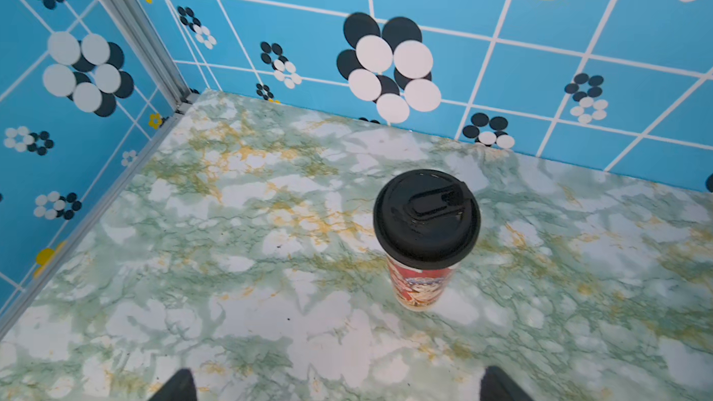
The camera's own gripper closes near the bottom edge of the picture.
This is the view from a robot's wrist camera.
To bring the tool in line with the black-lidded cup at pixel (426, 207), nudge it right.
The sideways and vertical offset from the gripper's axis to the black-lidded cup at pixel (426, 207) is 0.079 metres to the right and 0.047 metres down.
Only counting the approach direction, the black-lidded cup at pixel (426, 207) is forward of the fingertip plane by 0.186 metres.
